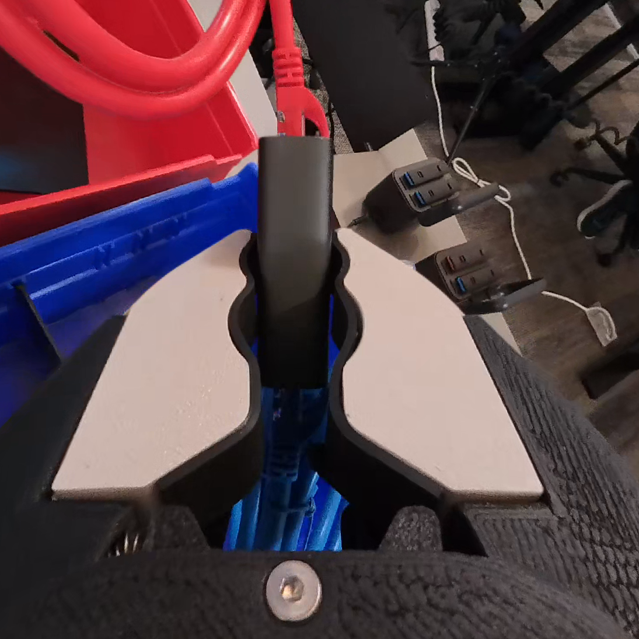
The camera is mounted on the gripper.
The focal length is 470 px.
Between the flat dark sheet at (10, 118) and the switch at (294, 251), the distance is 26.3 centimeters.
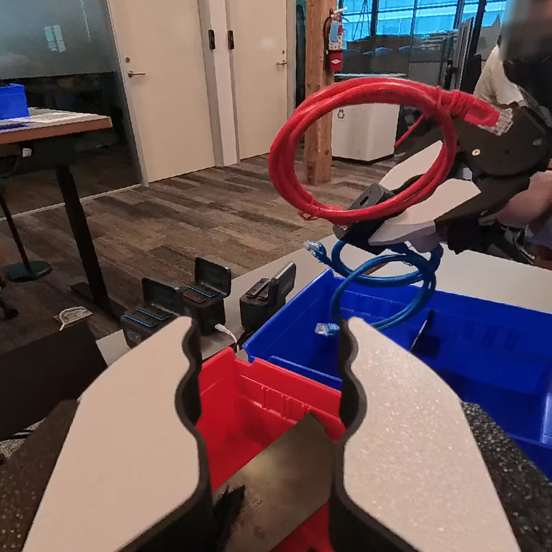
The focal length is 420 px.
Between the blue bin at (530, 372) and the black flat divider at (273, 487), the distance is 34.3 centimeters.
